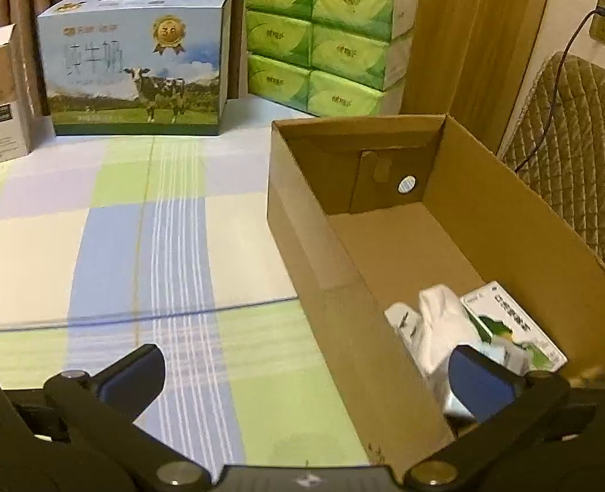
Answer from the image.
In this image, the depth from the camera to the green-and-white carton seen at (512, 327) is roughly 377 millimetres.
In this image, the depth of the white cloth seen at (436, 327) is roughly 322 millimetres.
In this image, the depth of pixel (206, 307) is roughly 410 millimetres.
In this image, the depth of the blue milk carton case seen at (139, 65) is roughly 551 millimetres.
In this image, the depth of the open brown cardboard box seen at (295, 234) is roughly 394 millimetres.
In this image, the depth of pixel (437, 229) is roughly 530 millimetres.
